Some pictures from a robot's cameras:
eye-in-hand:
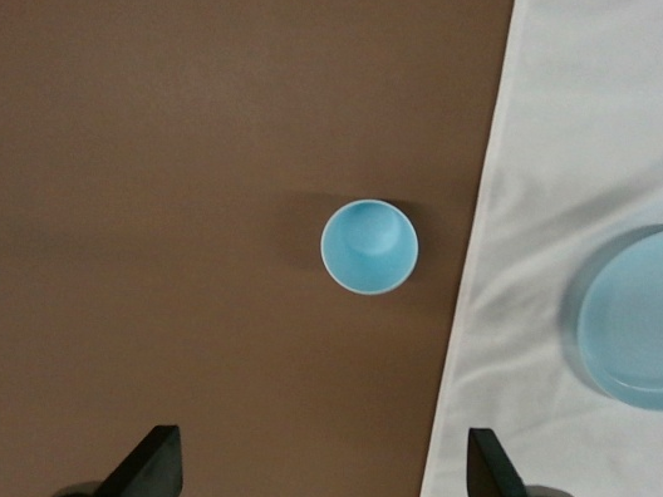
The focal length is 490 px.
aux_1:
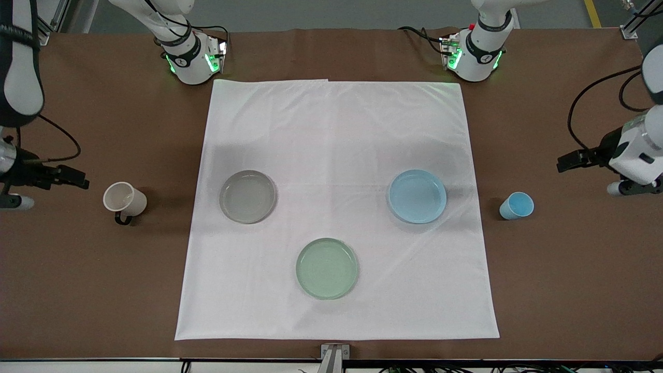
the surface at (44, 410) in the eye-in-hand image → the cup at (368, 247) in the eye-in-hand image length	408 millimetres.
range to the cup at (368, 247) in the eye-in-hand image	463 millimetres.
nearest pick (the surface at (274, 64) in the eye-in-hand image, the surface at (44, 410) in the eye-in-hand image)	The surface at (274, 64) in the eye-in-hand image.
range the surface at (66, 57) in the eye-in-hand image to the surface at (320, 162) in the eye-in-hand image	249 millimetres.
